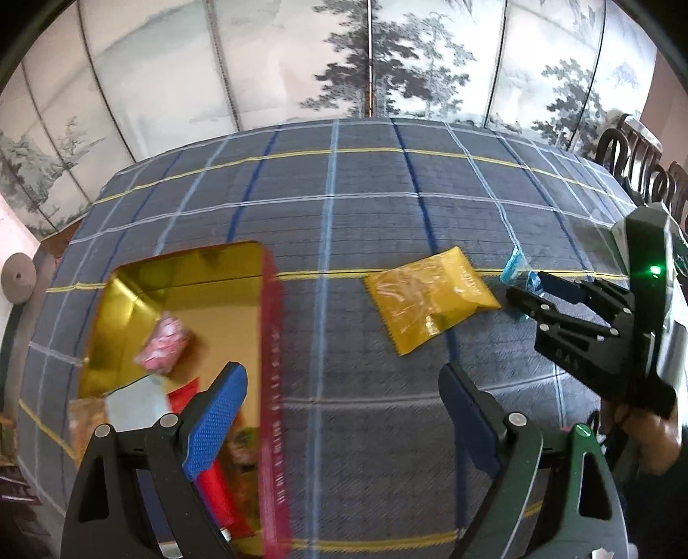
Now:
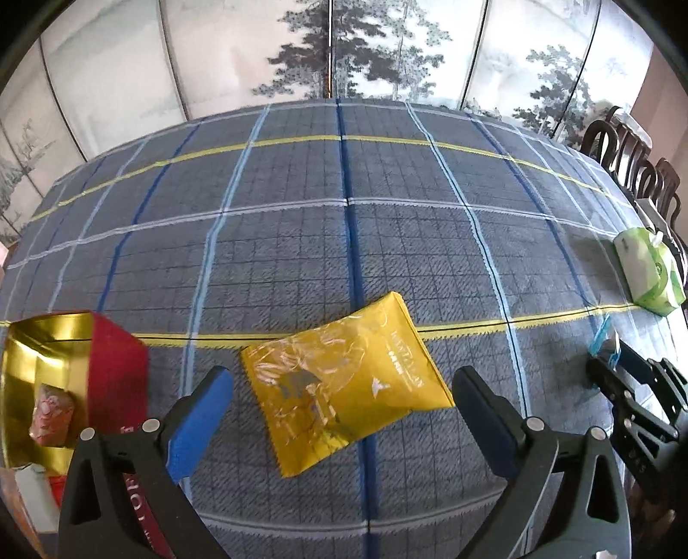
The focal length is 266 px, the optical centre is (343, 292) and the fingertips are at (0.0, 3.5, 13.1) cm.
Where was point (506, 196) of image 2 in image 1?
[524, 195]
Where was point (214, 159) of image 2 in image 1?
[306, 159]
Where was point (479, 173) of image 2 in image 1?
[504, 178]
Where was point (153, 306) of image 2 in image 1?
[284, 254]
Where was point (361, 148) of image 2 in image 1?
[420, 159]
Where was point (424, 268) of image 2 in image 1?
[472, 236]
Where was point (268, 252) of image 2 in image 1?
[371, 222]
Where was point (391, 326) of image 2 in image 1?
[459, 263]
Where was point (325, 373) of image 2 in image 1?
[427, 283]
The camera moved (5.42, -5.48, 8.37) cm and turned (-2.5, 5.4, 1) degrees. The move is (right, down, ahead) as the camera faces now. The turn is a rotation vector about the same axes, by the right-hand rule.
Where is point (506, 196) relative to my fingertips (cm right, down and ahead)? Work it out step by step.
In image 1: (524, 195)
Lens distortion: too large to triangulate
Depth by eye ~ 21.9 cm
Right of the camera ~ 16.5 cm
Down from the camera ~ -9.7 cm
Offset = (right, down, depth) - fingertips = (16.5, -9.7, 21.9) - (0.0, 3.5, 13.1) = (16.5, -13.2, 8.8) cm
Between the fingers? no
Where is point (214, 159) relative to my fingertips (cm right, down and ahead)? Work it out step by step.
In image 1: (306, 159)
Lens distortion: too large to triangulate
Depth by eye ~ 23.5 cm
Right of the camera ~ -13.8 cm
Down from the camera ~ -14.3 cm
Offset = (right, down, depth) - fingertips = (-13.8, -14.3, 23.5) - (0.0, 3.5, 13.1) = (-13.8, -17.8, 10.4) cm
Between the fingers? no
